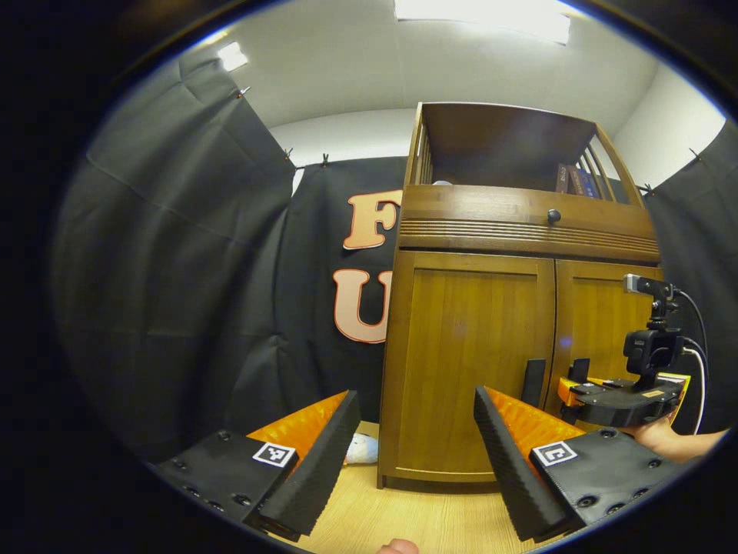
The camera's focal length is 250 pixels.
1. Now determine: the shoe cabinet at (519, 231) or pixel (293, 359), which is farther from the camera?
pixel (293, 359)
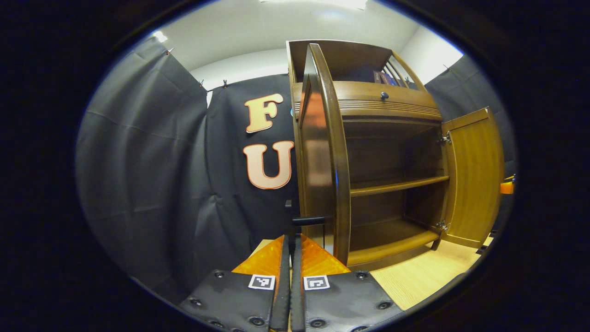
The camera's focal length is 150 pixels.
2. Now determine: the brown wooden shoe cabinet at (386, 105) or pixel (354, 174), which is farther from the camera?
pixel (354, 174)
